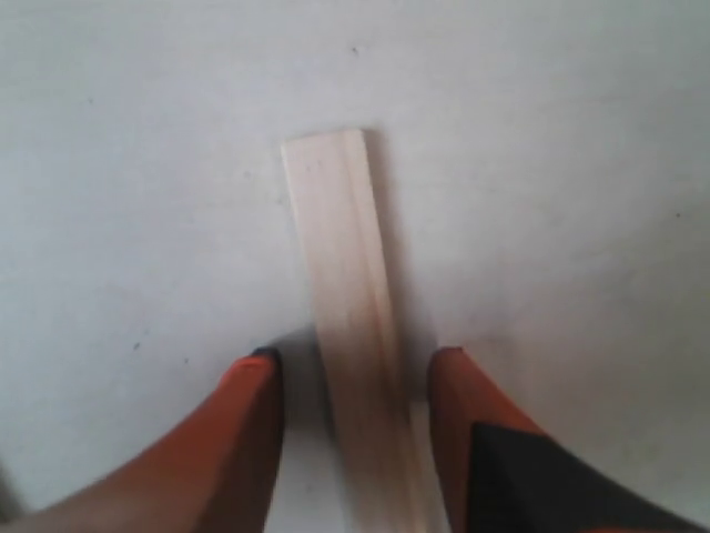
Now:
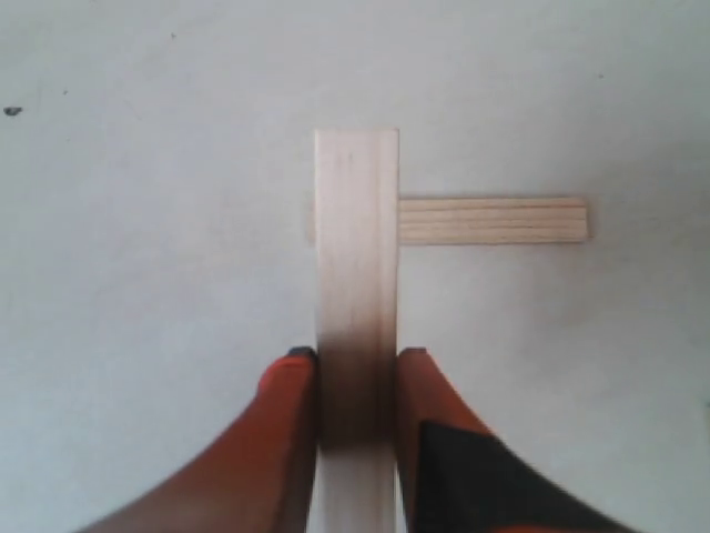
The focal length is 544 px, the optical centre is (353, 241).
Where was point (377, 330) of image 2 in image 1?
moved
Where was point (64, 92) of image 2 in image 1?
out of view
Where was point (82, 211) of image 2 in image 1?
out of view
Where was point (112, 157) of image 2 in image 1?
out of view
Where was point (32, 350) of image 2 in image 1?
out of view
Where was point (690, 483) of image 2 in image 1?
out of view
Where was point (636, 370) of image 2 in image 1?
out of view
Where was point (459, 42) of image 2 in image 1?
out of view
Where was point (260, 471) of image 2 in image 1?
on the gripper
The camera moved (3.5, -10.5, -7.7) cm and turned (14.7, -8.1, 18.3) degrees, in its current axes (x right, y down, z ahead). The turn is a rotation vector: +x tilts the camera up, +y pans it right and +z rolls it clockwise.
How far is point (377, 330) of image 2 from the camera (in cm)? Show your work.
Same point in image 1: it moved, so can't triangulate
Estimated depth ≈ 10.7 cm
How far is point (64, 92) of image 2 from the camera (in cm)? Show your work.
Same point in image 1: out of view, so can't triangulate
Estimated depth ≈ 21.8 cm
